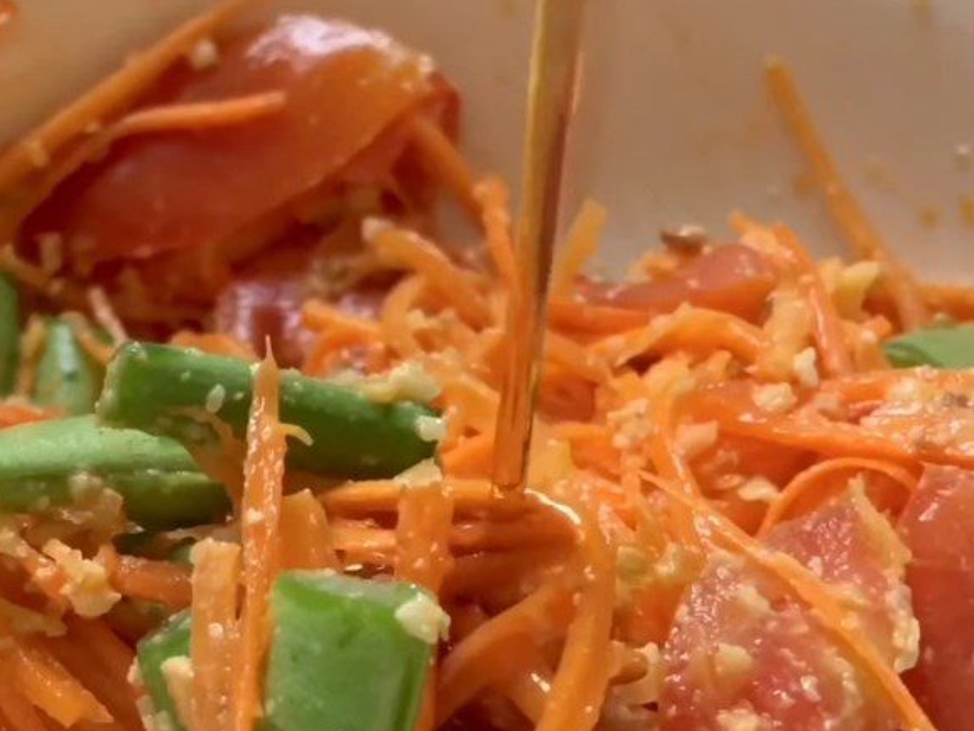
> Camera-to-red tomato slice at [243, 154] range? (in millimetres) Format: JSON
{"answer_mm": 256}
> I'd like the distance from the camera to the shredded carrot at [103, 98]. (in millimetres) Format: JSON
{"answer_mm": 255}
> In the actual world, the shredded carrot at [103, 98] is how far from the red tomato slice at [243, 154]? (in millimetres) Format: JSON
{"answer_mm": 14}
